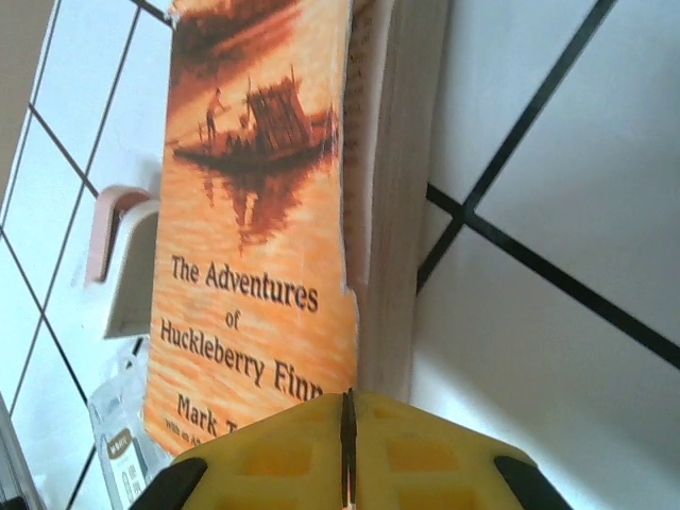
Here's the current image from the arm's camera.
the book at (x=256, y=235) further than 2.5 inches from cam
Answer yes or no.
Yes.
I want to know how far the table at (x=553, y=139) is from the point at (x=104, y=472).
About 9.1 inches.
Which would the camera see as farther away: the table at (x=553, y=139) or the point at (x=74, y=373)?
The point at (x=74, y=373).
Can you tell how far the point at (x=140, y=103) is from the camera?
About 8.1 inches.
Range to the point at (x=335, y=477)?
About 2.3 inches.
